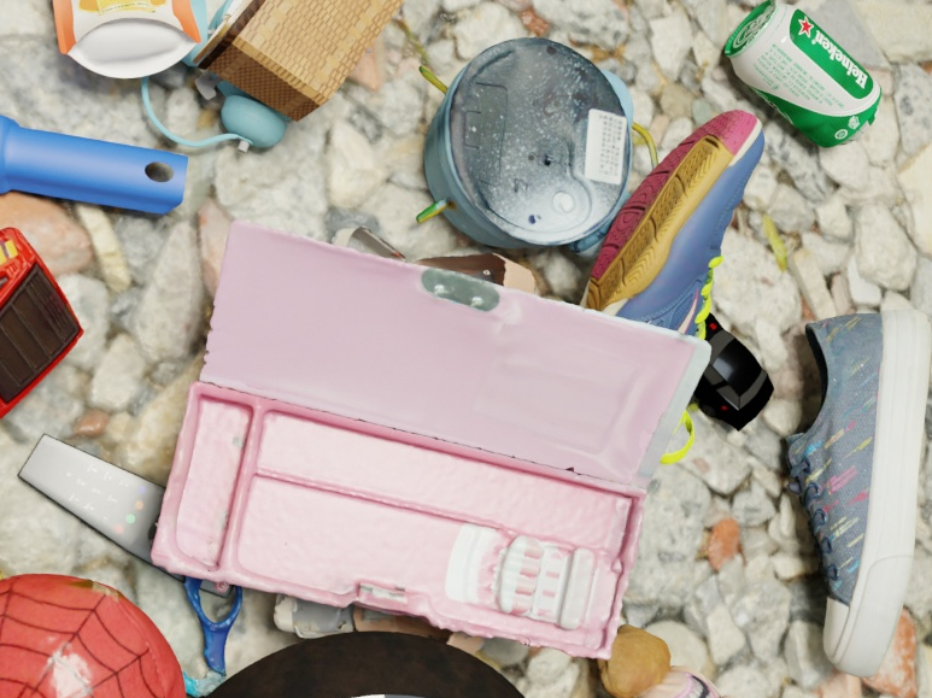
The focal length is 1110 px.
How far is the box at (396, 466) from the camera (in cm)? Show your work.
Endpoints: (190, 392), (647, 494)
True span: about 22.5 cm
Span in pixels = sqrt((647 - 190)^2 + (494 - 392)^2) = 468 px
Depth = focal length * true span / span in pixels = 1110 * 22.5 / 468 = 53.4 cm
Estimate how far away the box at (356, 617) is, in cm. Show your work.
Endpoints: (367, 227), (302, 637)
True span: about 22.2 cm
Span in pixels = sqrt((367 - 302)^2 + (637 - 227)^2) = 415 px
Depth = focal length * true span / span in pixels = 1110 * 22.2 / 415 = 59.4 cm
